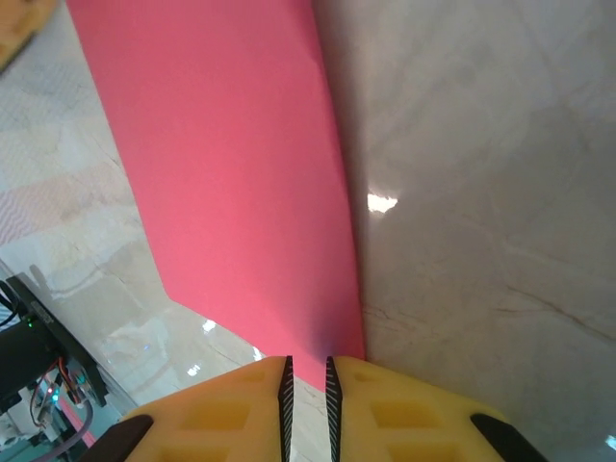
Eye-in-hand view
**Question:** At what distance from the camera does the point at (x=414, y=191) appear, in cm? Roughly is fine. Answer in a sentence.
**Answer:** Its depth is about 6 cm.

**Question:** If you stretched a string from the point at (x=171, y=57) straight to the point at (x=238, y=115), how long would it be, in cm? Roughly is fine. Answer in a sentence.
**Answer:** I get 2 cm.

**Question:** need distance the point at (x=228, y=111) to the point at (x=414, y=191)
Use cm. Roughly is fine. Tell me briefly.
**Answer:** Roughly 4 cm.

